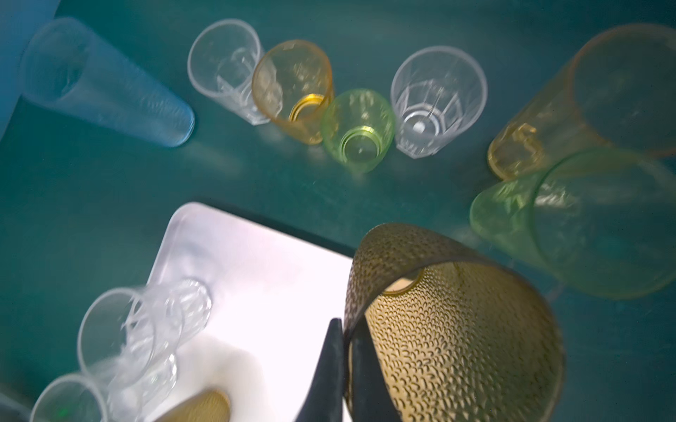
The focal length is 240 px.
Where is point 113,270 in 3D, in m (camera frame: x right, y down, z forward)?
(-0.317, 0.102, 0.334)

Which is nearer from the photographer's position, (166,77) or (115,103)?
(115,103)

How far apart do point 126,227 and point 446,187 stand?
17.40 inches

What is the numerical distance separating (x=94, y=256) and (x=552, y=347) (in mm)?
499

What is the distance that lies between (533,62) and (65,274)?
2.272ft

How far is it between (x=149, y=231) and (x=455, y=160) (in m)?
0.42

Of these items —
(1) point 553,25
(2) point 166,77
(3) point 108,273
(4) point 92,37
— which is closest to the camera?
(4) point 92,37

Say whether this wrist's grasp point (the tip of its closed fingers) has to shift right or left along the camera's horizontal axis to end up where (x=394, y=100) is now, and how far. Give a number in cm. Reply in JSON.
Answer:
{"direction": "right", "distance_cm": 5.2}

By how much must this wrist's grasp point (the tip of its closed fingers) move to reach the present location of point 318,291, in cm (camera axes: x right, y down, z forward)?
(-2.3, 6.1, 19.5)

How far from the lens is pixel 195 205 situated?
318 mm

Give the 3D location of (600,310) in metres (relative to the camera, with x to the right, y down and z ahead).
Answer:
(0.274, 0.115, 0.249)

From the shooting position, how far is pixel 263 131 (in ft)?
1.09

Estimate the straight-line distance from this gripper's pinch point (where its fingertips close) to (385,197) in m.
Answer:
0.22

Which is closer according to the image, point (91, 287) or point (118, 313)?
point (118, 313)

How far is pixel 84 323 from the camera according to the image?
229mm

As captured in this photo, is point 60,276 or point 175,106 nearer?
point 175,106

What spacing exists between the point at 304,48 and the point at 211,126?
189 mm

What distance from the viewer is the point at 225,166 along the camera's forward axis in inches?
13.11

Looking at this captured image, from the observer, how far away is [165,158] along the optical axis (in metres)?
0.35

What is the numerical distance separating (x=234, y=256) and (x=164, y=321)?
9.4 centimetres

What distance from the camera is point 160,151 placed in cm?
35.2

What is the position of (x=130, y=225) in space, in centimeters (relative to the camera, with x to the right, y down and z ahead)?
(-29.9, 4.3, 34.1)

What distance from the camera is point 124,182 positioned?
0.35 m

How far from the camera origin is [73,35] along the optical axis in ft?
0.78

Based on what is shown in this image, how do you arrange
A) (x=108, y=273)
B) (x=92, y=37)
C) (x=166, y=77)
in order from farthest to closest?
(x=166, y=77) → (x=108, y=273) → (x=92, y=37)

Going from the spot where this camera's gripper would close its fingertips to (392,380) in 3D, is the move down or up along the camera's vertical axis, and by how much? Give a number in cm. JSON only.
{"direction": "down", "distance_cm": 2.3}

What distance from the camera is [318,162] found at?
1.034 feet
